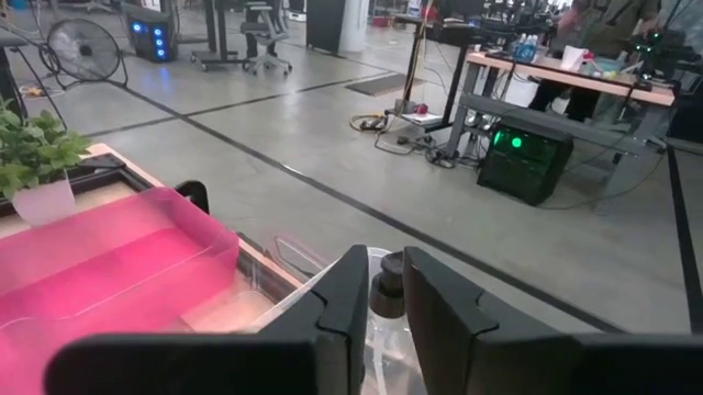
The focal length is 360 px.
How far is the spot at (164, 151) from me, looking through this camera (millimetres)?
2706 millimetres
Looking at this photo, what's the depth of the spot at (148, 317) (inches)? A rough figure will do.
15 inches
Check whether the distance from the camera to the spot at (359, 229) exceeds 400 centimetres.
No
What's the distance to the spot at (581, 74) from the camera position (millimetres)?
2475 millimetres
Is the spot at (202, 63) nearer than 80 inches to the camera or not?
No
